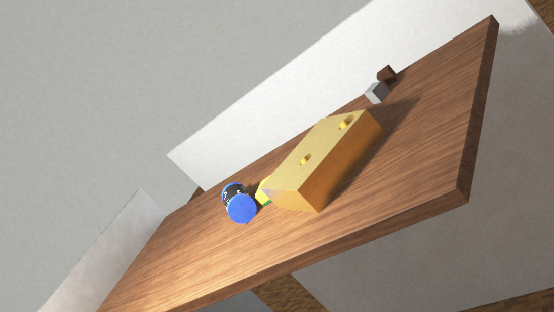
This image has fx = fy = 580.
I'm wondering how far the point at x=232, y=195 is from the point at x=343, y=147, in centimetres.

34

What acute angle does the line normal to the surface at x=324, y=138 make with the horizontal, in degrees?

90

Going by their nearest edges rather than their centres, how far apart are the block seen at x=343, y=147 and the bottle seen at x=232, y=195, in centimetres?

8

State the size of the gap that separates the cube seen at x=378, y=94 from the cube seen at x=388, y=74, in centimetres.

2

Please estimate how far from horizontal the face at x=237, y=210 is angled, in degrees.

90

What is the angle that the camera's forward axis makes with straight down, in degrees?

76

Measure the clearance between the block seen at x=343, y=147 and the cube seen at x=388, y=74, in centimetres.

15

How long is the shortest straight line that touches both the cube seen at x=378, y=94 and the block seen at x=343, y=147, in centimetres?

10

